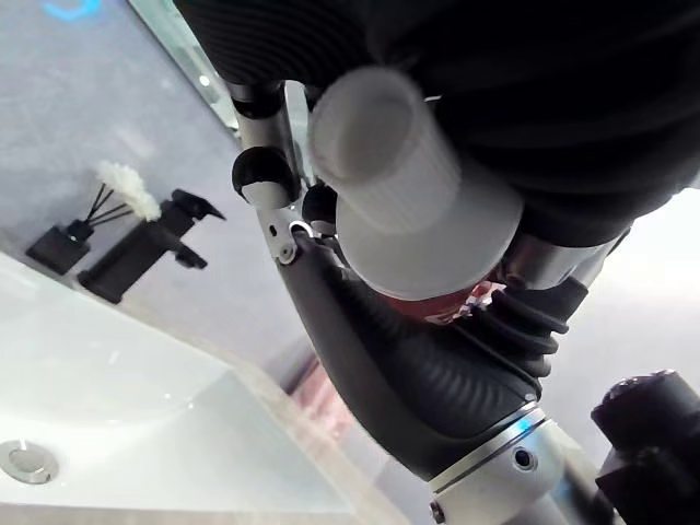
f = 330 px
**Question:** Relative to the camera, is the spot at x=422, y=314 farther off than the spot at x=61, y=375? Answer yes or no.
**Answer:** No.

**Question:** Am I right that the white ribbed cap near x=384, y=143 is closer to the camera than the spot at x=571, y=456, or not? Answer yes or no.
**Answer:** Yes.

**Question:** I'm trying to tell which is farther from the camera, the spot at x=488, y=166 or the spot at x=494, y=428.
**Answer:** The spot at x=494, y=428.

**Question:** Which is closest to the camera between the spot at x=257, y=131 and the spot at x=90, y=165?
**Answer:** The spot at x=257, y=131.

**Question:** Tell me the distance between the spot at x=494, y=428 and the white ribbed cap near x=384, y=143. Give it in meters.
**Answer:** 0.074 m.

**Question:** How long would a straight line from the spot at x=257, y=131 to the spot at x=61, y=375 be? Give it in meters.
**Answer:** 0.380 m.

